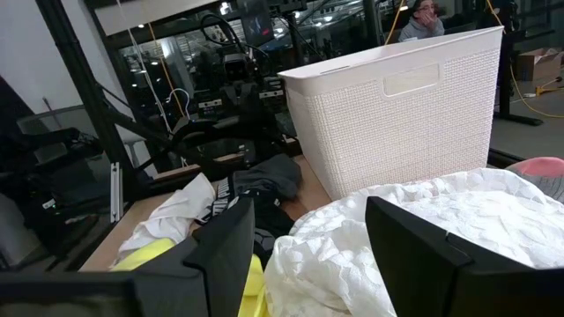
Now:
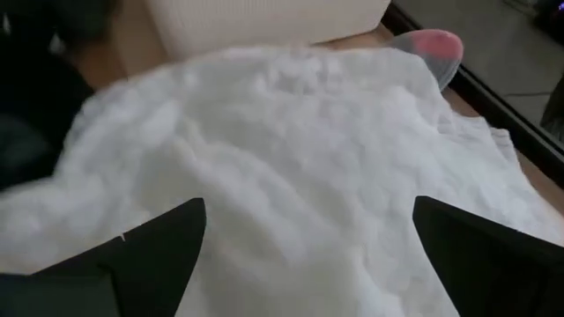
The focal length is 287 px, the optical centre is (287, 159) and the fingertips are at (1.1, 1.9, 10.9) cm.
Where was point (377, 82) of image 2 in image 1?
[477, 190]
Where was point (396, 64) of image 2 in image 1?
[488, 177]
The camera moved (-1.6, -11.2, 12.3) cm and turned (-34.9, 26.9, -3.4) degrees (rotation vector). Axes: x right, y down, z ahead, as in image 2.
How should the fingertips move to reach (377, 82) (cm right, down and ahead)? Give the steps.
In image 1: (477, 190)
Lens distortion: small
Without the rotation = (477, 190) rotated by (34.9, -26.9, 3.4) degrees = (331, 17)
Parallax in y = 17 - 82 = -65 px
Pixels from centre = 17 - 159 = -142 px
Depth = (focal length × move down - pixels from centre × move ahead) / parallax = (287 × (-11.2) - (-142) × 12.3) / (-65) = (-3214.4 - (-1746.6)) / (-65) = -1467.8 / (-65) = 22.6 cm
Right of the camera = (x - centre x) × depth / focal length = (377 - 287) × 22.6 / 287 = 7.1 cm
Down from the camera = (y - centre y) × depth / focal length = (82 - 159) × 22.6 / 287 = -6.1 cm
From the fingertips = (right, down, depth) - fingertips = (7.1, -6.1, 22.6) - (1.1, 1.9, 10.9) = (6.0, -8.0, 11.7) cm
Between the fingers? no
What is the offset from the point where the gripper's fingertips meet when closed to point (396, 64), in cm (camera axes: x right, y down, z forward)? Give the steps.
In image 1: (488, 177)
Lens distortion: small
Without the rotation = (488, 177) rotated by (34.9, -26.9, 3.4) degrees = (343, 5)
Parallax in y = 5 - 64 = -59 px
Pixels from centre = 5 - 159 = -154 px
Depth = (focal length × move down - pixels from centre × move ahead) / parallax = (287 × (-11.2) - (-154) × 12.3) / (-59) = (-3214.4 - (-1894.2)) / (-59) = -1320.2 / (-59) = 22.4 cm
Right of the camera = (x - centre x) × depth / focal length = (396 - 287) × 22.4 / 287 = 8.5 cm
Down from the camera = (y - centre y) × depth / focal length = (64 - 159) × 22.4 / 287 = -7.4 cm
From the fingertips = (right, down, depth) - fingertips = (8.5, -7.4, 22.4) - (1.1, 1.9, 10.9) = (7.4, -9.3, 11.5) cm
Between the fingers? no
